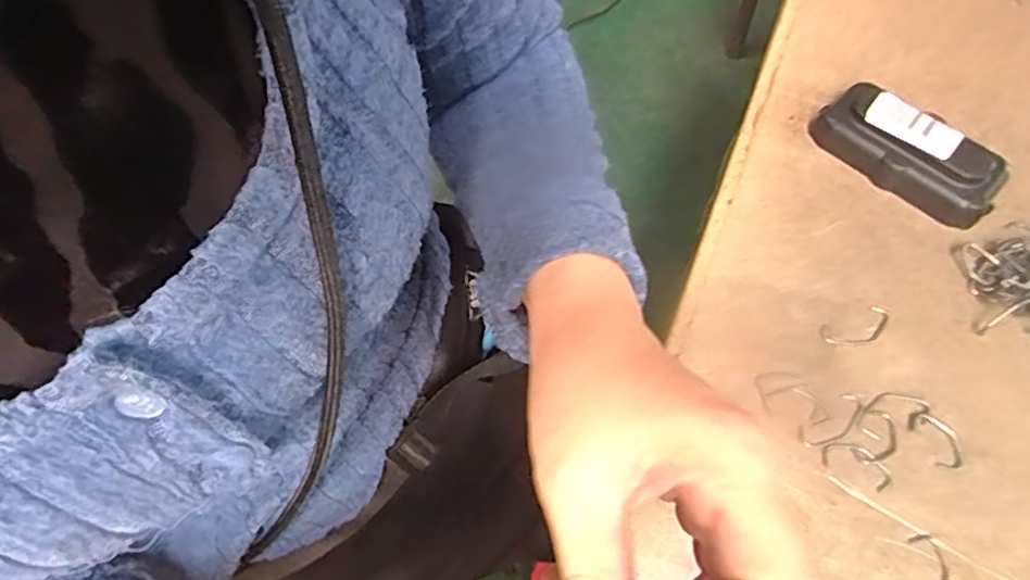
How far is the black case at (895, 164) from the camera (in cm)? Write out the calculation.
Edges: (821, 109), (992, 207)
Actual size ≈ 12.1 cm
Size in the image = sqrt((992 - 821)^2 + (207 - 109)^2) = 197 px
Focal length ≈ 630 px
Depth = focal length * actual size / size in the image = 630 * 12.1 / 197 = 38.7 cm
